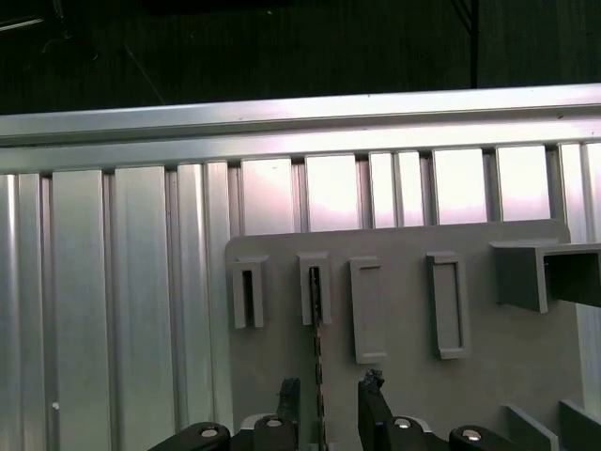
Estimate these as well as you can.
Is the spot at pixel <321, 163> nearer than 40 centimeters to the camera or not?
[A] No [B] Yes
B

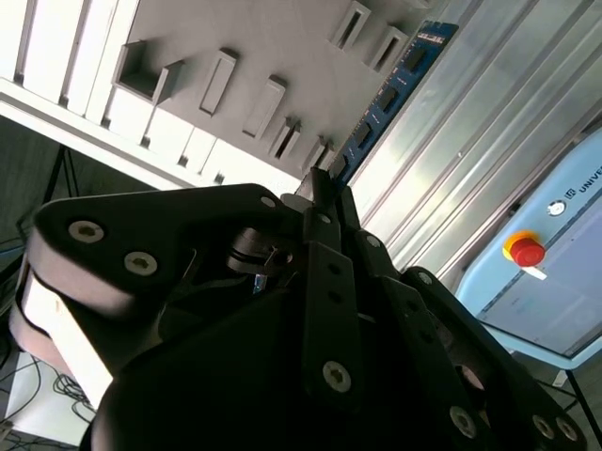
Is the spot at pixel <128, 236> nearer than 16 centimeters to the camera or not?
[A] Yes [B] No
A

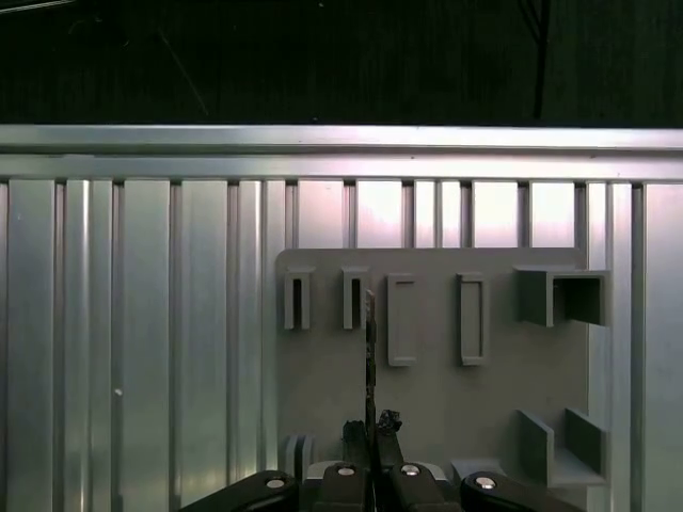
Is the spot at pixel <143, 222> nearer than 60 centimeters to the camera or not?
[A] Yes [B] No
A

